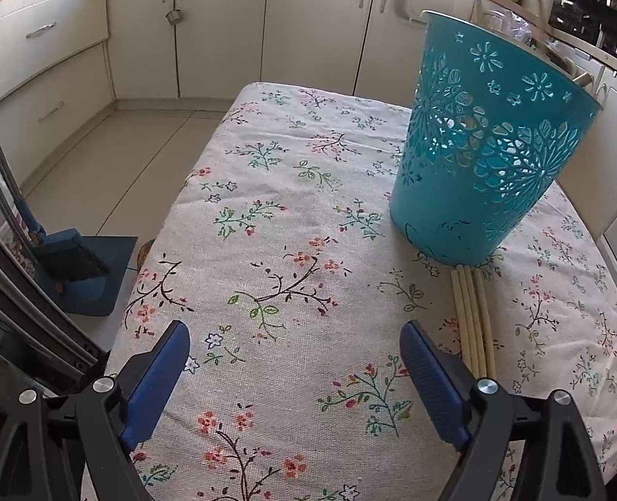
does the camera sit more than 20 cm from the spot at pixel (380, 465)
Nope
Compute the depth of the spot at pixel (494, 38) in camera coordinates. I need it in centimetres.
About 9.3 cm
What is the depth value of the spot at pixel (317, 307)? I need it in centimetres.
About 17.0 cm
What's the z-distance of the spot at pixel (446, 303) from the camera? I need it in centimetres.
About 18.6 cm
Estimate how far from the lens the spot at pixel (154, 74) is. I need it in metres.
About 0.995 m
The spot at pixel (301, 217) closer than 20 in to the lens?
Yep
